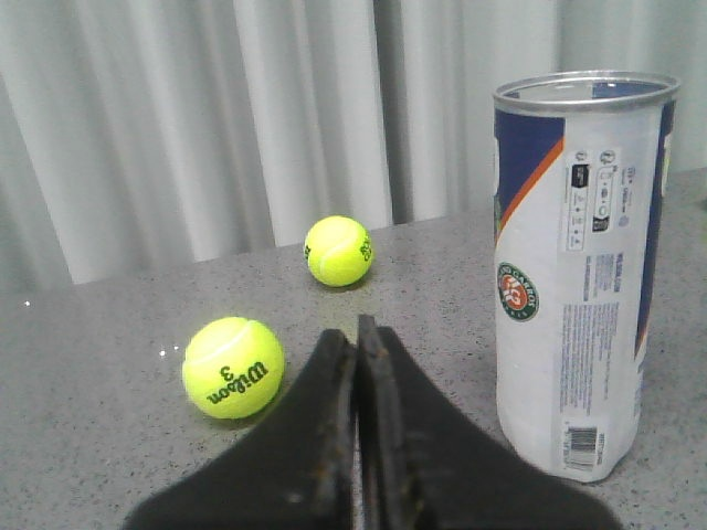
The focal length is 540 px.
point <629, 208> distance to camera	0.230 meters
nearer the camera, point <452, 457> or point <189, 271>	point <452, 457>
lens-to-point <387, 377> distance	0.090 meters
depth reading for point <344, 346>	0.102 meters
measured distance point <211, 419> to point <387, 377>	0.318 meters
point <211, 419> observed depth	0.374 meters
